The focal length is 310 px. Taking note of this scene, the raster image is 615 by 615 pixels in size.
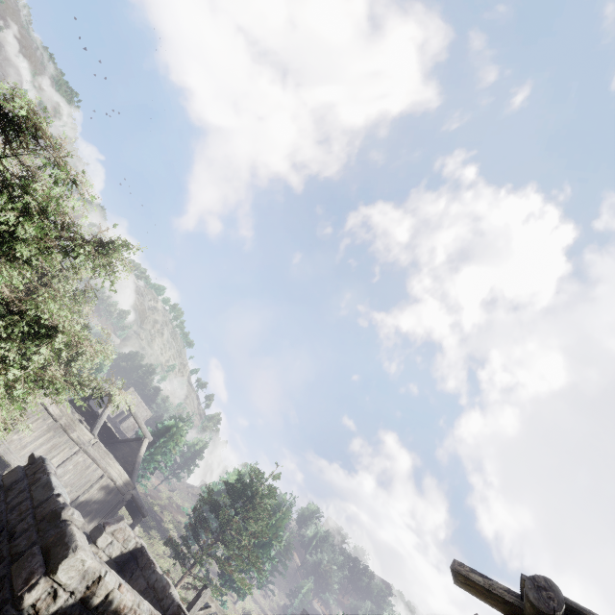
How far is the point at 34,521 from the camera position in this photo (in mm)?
5648

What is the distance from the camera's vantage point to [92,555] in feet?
16.5

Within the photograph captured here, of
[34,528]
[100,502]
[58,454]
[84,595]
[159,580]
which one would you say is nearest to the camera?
[84,595]

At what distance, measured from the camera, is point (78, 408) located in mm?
25531

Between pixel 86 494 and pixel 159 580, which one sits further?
pixel 86 494

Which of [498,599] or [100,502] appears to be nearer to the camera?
[498,599]

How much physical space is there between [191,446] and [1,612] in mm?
61748

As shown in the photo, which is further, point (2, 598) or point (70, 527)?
point (70, 527)

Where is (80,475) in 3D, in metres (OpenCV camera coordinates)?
(-13.77, 10.16, 18.62)

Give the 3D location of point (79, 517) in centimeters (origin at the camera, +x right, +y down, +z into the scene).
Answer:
(-421, 388, 568)

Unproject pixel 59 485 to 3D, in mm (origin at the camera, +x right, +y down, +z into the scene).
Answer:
(-5257, 3772, 6508)

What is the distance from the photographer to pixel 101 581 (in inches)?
201

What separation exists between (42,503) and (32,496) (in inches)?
21.6

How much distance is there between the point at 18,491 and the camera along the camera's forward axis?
6.61m

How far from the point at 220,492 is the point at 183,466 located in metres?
25.3

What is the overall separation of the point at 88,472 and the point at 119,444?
7488mm

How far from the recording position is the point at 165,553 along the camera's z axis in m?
32.3

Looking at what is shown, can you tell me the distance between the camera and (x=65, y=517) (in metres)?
5.48

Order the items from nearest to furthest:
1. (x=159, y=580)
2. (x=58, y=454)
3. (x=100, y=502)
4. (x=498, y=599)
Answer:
(x=498, y=599)
(x=159, y=580)
(x=58, y=454)
(x=100, y=502)

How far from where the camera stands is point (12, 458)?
1639 centimetres

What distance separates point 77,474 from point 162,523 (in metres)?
29.3

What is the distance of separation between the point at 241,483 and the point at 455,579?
2151cm

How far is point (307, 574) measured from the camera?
72062mm
